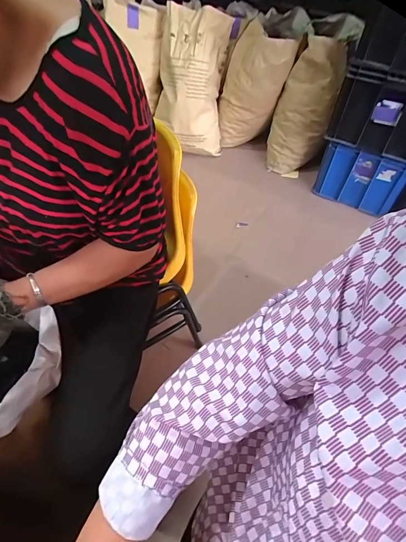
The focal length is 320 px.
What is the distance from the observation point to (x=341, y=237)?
173.2 centimetres

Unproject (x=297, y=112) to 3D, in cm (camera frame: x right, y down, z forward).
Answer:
(42.8, -71.7, 144.6)

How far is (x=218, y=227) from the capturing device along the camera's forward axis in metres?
1.670

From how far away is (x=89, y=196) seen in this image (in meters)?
0.461

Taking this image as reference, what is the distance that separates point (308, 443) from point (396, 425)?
11.1 centimetres

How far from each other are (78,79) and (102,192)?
13.9 cm

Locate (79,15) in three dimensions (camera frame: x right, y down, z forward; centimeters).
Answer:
(-14.4, -29.8, 37.4)

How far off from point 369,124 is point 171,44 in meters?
0.981

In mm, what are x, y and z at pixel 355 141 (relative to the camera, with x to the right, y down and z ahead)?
(621, -528, 1308)

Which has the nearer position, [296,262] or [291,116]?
[291,116]

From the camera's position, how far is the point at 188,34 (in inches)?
58.99

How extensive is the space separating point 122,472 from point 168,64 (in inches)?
67.61

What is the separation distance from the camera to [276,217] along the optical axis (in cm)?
167.8

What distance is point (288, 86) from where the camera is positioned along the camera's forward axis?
1.379m

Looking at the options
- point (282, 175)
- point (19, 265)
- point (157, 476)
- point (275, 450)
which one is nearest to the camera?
point (157, 476)

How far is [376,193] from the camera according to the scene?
139.4 centimetres

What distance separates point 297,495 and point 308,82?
1.468 metres

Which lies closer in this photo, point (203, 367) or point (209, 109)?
point (203, 367)

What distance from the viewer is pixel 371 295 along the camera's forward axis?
0.204 metres

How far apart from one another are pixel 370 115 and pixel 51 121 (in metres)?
1.185

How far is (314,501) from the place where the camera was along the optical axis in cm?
26.6

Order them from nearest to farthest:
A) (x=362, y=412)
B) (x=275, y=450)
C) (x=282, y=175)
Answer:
(x=362, y=412) < (x=275, y=450) < (x=282, y=175)

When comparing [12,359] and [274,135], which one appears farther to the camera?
[274,135]
